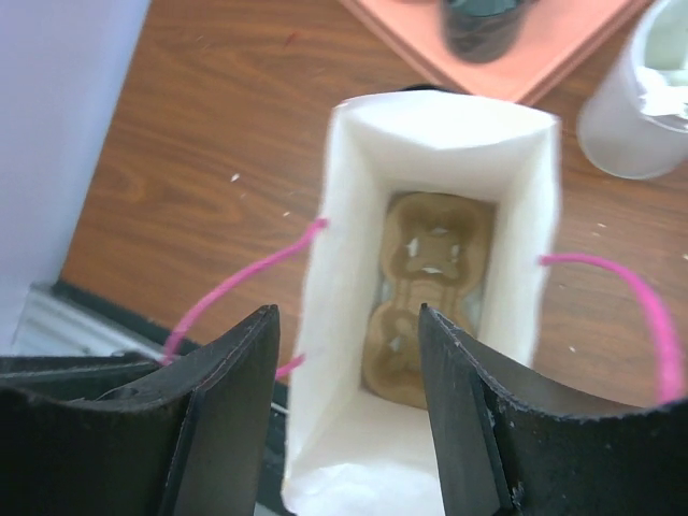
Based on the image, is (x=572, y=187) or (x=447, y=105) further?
(x=572, y=187)

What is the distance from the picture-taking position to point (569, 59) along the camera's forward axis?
1.407 ft

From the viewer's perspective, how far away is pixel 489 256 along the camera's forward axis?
1.363 ft

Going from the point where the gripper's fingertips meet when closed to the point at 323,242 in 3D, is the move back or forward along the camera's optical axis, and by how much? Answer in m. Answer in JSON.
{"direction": "forward", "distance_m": 0.079}

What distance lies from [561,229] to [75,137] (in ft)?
2.124

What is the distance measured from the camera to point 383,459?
26.8 cm

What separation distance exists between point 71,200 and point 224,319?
1.017 ft

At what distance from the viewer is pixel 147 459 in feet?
0.179

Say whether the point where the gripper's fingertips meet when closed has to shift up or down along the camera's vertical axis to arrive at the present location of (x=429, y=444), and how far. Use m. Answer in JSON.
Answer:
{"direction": "down", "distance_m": 0.113}

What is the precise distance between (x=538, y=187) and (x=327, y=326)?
0.477 feet

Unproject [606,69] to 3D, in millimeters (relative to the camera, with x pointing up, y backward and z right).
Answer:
(204, -437, 266)

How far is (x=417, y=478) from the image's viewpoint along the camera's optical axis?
0.251m

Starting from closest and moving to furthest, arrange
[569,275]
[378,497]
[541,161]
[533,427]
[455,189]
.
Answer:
[533,427]
[541,161]
[378,497]
[455,189]
[569,275]

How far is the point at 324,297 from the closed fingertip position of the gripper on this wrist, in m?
0.102

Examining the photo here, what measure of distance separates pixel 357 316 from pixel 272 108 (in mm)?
313

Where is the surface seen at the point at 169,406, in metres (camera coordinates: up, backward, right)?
(-0.021, -0.063, -0.028)

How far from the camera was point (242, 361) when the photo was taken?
98mm

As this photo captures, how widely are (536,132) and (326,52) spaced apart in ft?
1.269

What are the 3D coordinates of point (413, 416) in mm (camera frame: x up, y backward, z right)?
(-137, -382, 55)

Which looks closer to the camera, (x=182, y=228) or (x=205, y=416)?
(x=205, y=416)

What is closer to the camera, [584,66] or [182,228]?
[584,66]

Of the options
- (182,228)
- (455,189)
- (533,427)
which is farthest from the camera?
(182,228)

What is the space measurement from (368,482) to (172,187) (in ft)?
1.532

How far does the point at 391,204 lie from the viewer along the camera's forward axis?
449 mm

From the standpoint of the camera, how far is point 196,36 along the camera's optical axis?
1.869 feet

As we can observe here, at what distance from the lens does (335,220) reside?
9.42 inches

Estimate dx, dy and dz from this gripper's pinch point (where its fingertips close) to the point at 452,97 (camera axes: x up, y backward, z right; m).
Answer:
(0.103, -0.065, 0.052)
